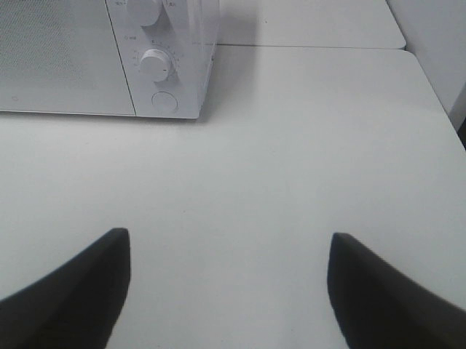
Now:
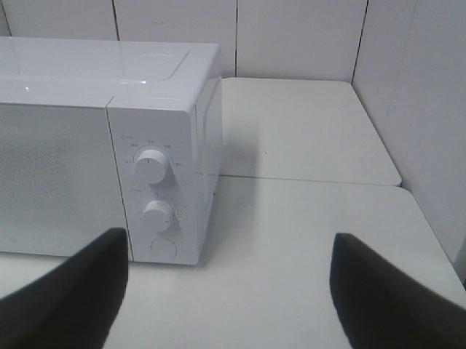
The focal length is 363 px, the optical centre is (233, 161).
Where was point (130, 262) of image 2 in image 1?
[133, 118]
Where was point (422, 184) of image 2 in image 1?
[427, 42]
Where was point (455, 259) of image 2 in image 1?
[451, 109]
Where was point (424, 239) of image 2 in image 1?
[423, 95]
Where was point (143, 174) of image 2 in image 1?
[136, 14]
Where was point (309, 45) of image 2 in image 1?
out of view
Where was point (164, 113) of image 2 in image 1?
out of view
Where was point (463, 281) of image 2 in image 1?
[457, 130]
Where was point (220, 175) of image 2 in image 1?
[218, 43]
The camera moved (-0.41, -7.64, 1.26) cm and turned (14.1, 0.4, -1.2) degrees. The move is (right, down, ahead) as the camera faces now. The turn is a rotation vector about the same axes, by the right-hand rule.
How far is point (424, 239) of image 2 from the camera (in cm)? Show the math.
Match in image 1: (423, 95)
Lens distortion: small
Corrected for the turn = (423, 95) rotated by (-14.1, -0.4, 1.2) degrees = (418, 189)
Disparity in y = 189 - 239 = -50 px
Pixels from centre = 189 - 161 = 28 px
Depth = (focal length * move down - pixels from centre * move ahead) / disparity = (363 * (-7.64) - 28 * 1.26) / (-50) = (-2773.32 - 35.28) / (-50) = -2808.6 / (-50) = 56.2 cm
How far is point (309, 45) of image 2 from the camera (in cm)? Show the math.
Match in image 1: out of view, so can't triangulate
Depth: about 107.6 cm
